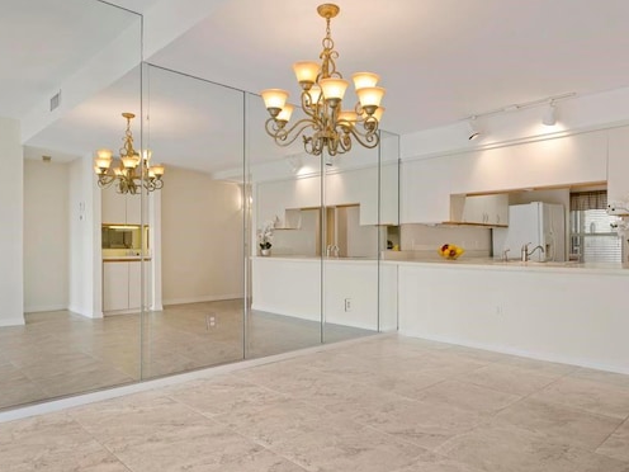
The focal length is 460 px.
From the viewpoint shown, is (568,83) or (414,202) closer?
(568,83)

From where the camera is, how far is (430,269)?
5.75m

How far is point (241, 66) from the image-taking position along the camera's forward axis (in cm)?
390

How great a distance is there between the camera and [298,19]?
10.1ft

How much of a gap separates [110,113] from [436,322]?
165 inches

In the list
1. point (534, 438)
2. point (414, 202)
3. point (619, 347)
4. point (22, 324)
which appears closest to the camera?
point (534, 438)

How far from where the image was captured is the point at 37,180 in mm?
3360

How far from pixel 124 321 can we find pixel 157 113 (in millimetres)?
1766

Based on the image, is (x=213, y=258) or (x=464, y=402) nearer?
(x=464, y=402)

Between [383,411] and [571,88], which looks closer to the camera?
[383,411]

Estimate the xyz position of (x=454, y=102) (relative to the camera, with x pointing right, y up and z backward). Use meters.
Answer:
(1.47, 1.40, -4.85)

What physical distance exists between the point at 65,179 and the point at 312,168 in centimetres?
262

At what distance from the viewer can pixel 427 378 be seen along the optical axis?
403cm

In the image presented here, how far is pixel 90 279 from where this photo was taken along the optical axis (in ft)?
11.7

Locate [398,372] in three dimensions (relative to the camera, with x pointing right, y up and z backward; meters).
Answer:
(0.78, -1.26, -4.23)

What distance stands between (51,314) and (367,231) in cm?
377

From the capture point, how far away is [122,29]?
3716 mm

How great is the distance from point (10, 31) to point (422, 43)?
9.50ft

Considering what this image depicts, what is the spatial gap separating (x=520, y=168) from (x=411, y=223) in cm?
172

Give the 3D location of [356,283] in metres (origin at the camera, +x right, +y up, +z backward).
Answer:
(0.54, -0.61, -5.85)

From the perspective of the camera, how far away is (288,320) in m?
5.12

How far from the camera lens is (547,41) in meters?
3.40

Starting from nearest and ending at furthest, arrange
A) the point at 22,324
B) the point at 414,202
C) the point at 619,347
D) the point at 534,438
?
the point at 534,438 → the point at 22,324 → the point at 619,347 → the point at 414,202
